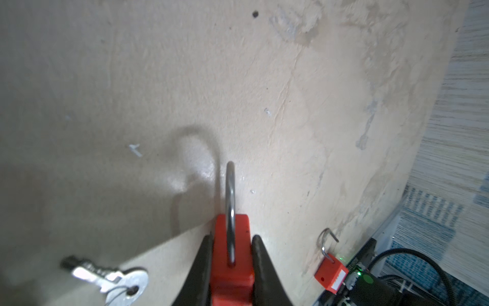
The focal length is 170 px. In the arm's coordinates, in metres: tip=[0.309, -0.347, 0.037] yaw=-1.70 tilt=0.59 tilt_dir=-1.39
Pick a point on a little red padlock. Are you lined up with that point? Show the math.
Little red padlock: at (230, 254)
Going straight down, the gripper lands at: (214, 222)
Offset right in the picture ≈ -0.010 m, ignoring height (the point only appears right of the landing spot because of the viewpoint)
Offset up in the picture ≈ 0.014 m, ignoring height (the point only appears below the landing spot because of the viewpoint)
Picture right, in the arm's axes = (cos(yaw), sin(yaw)) = (cos(-1.70), sin(-1.70)) = (-0.129, -0.992)
Picture up, in the arm's axes = (-sin(yaw), cos(yaw)) = (0.992, -0.129)
Move = offset right × picture right + offset up × picture up = -0.010 × (-0.129, -0.992) + 0.014 × (0.992, -0.129) = (0.015, 0.008) m
New position = tip + move = (0.309, -0.347) + (0.015, 0.008) = (0.324, -0.339) m
Length of the move = √(0.015² + 0.008²) = 0.017 m
Lined up (within 0.02 m)? 0.017 < 0.02, so yes
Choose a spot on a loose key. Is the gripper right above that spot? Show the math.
Loose key: at (116, 278)
Going straight down, the gripper lands at: (214, 222)
Offset right in the picture ≈ -0.055 m
Offset up in the picture ≈ -0.007 m
Picture right, in the arm's axes = (cos(yaw), sin(yaw)) = (cos(-1.70), sin(-1.70)) = (-0.129, -0.992)
Picture up, in the arm's axes = (-sin(yaw), cos(yaw)) = (0.992, -0.129)
Move = offset right × picture right + offset up × picture up = -0.055 × (-0.129, -0.992) + (-0.007) × (0.992, -0.129) = (0.000, 0.055) m
New position = tip + move = (0.309, -0.347) + (0.000, 0.055) = (0.309, -0.292) m
Length of the move = √(0.000² + 0.055²) = 0.055 m
Lined up (within 0.02 m)? 0.055 ≥ 0.02, so no
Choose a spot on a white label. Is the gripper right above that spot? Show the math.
White label: at (339, 278)
Going straight down, the gripper lands at: (214, 222)
Offset right in the picture ≈ 0.184 m
Offset up in the picture ≈ -0.162 m
Picture right, in the arm's axes = (cos(yaw), sin(yaw)) = (cos(-1.70), sin(-1.70)) = (-0.129, -0.992)
Picture up, in the arm's axes = (-sin(yaw), cos(yaw)) = (0.992, -0.129)
Move = offset right × picture right + offset up × picture up = 0.184 × (-0.129, -0.992) + (-0.162) × (0.992, -0.129) = (-0.184, -0.162) m
New position = tip + move = (0.309, -0.347) + (-0.184, -0.162) = (0.125, -0.509) m
Length of the move = √((-0.184)² + (-0.162)²) = 0.245 m
Lined up (within 0.02 m)? 0.245 ≥ 0.02, so no
